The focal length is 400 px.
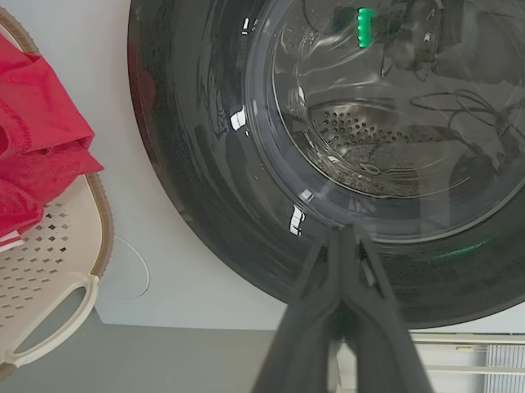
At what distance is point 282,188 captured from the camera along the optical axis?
417 mm

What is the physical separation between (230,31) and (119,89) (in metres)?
0.139

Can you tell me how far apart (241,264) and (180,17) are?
23.9cm

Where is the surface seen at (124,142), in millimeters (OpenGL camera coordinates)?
(-138, 57, -445)

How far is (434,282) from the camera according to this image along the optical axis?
375 millimetres

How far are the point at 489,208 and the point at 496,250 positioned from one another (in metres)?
0.042

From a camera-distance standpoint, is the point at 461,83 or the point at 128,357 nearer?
the point at 461,83

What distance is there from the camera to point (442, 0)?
0.293 m

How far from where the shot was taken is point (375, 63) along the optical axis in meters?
0.342

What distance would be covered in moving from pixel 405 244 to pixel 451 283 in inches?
2.31

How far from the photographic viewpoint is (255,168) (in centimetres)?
39.8

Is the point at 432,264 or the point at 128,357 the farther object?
the point at 128,357

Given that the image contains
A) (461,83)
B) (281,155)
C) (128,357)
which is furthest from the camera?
(128,357)

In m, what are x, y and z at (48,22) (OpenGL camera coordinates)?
(-0.195, 0.162, -0.400)

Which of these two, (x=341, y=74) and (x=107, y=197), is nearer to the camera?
(x=341, y=74)

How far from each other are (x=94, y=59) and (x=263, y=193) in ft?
0.665

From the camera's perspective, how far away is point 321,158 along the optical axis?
0.405 meters

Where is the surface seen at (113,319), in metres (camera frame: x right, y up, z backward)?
(-0.199, -0.167, -0.611)

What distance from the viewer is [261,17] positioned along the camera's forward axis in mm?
341

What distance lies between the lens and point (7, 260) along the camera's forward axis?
1.560ft

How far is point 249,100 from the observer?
1.268 feet

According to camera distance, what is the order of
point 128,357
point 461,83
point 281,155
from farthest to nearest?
point 128,357 → point 281,155 → point 461,83

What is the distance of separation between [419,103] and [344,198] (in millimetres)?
125
